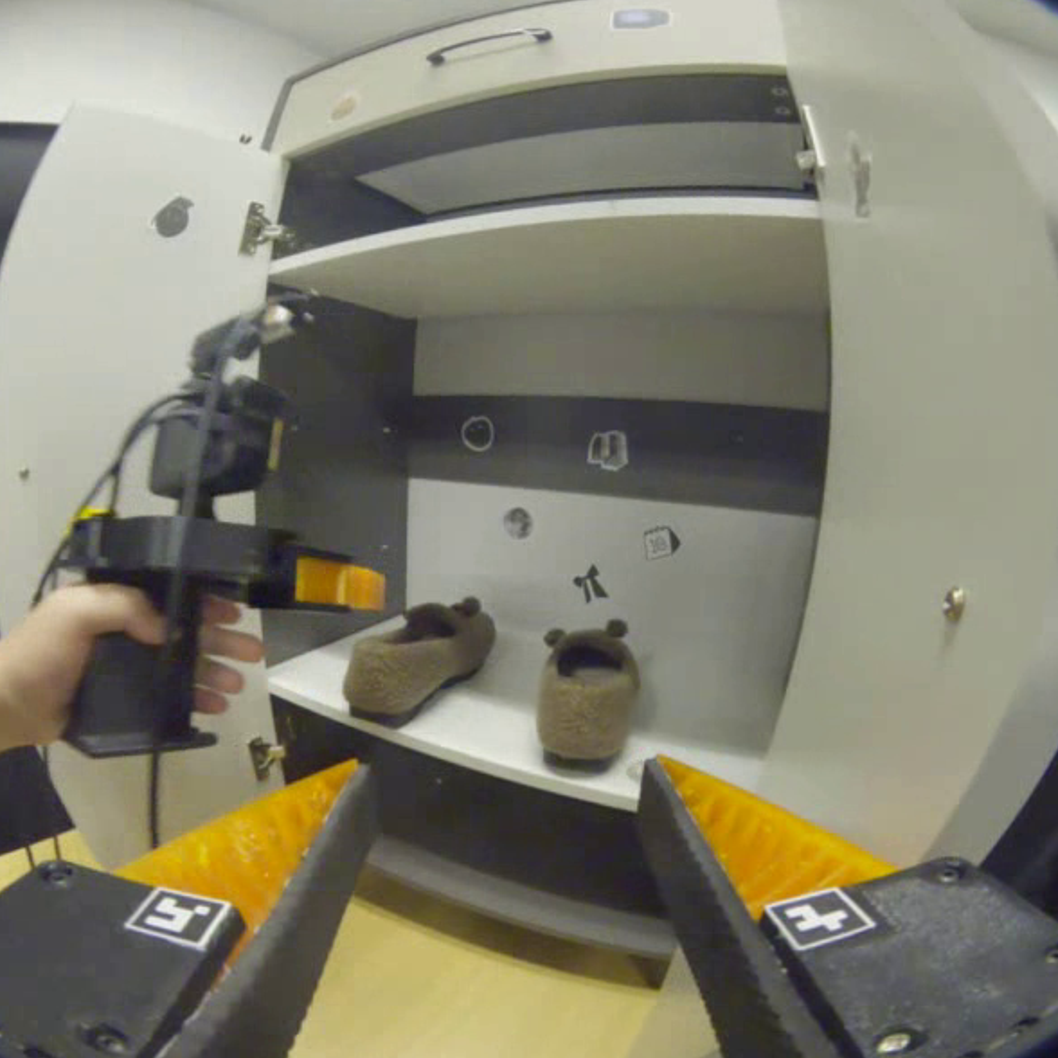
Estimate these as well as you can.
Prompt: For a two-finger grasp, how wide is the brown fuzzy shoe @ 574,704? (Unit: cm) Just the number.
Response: 7.3

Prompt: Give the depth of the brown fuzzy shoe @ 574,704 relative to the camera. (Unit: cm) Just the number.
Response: 39.1

